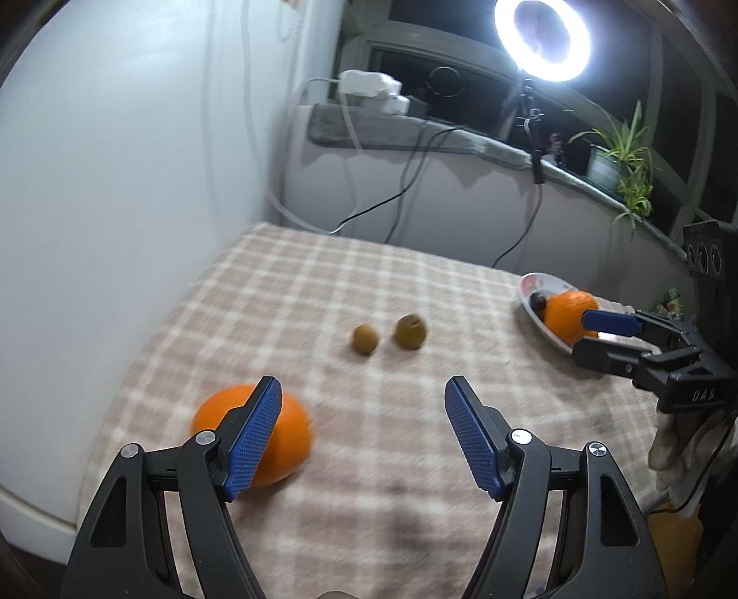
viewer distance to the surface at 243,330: 25cm.
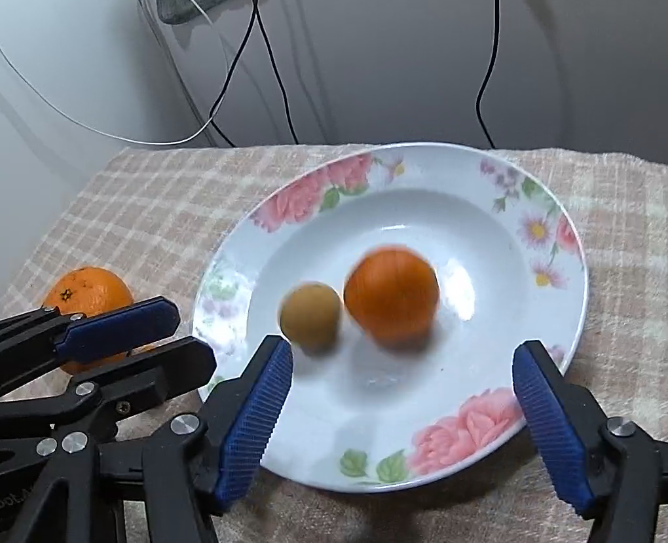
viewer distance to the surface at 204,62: 51cm.
